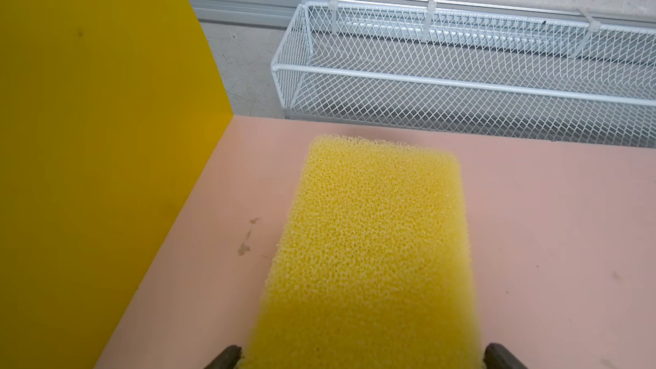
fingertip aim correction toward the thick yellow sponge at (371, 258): right 0.4 cm and up 2.8 cm
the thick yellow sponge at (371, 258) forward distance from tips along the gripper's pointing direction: 1.8 cm
